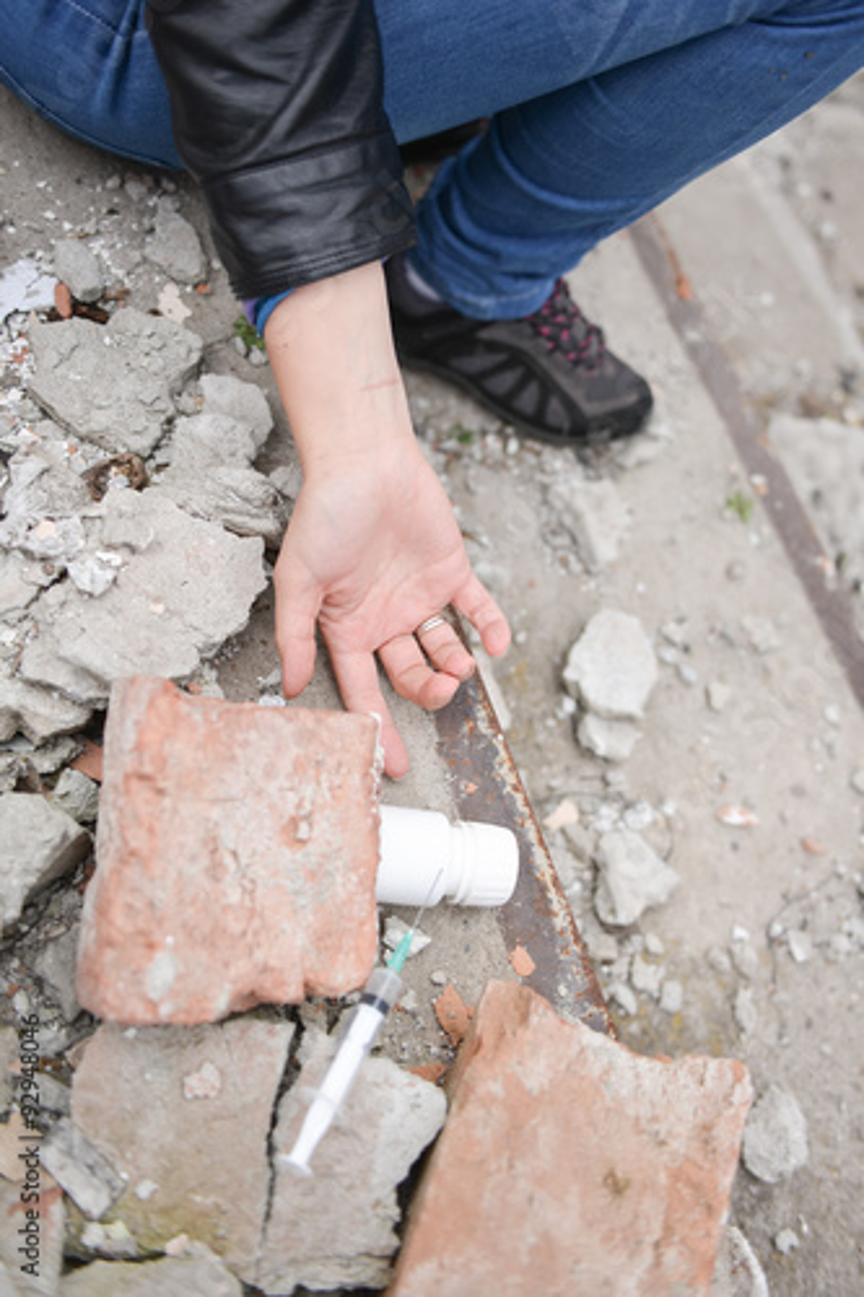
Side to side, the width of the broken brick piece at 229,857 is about 12.4 cm.
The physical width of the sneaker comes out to 9.2 cm.
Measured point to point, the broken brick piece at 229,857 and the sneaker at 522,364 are 42.2 cm apart.
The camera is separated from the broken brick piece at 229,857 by 48.9 cm.
